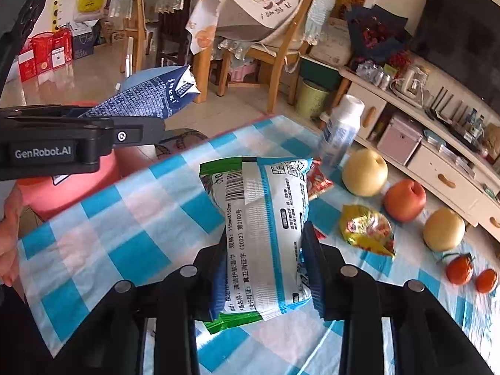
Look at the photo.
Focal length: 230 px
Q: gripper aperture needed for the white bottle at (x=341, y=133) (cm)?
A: 5.4
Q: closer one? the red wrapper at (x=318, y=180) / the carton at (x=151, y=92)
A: carton
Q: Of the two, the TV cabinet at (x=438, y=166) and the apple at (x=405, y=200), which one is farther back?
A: TV cabinet
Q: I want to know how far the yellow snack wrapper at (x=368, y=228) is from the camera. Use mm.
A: 294
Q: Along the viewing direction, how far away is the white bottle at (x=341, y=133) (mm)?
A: 368
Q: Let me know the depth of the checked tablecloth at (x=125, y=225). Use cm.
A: 22.6
